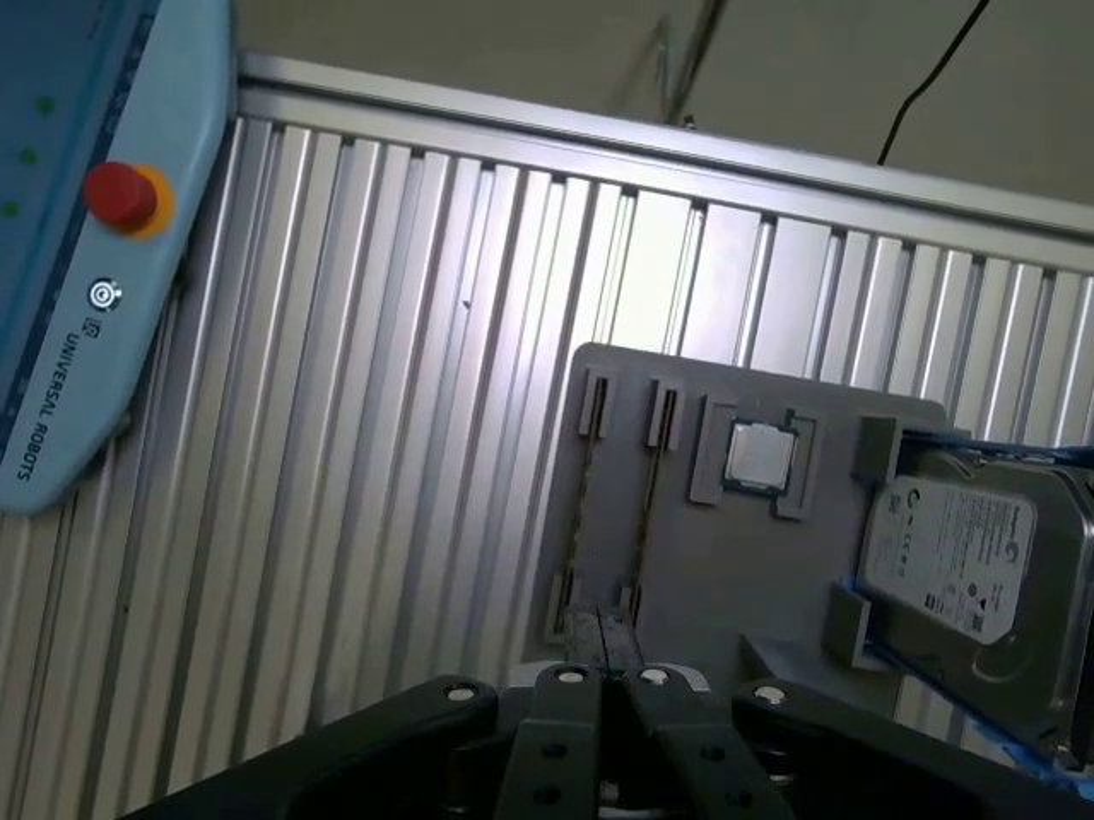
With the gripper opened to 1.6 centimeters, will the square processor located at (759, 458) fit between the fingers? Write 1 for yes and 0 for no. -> 0
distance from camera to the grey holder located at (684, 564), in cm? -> Maybe 37 centimeters.
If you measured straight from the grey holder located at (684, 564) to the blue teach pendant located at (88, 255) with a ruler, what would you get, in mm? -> Just about 347 millimeters.
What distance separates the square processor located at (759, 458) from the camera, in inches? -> Close to 14 inches.
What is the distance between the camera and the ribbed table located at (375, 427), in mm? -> Around 375 millimeters.
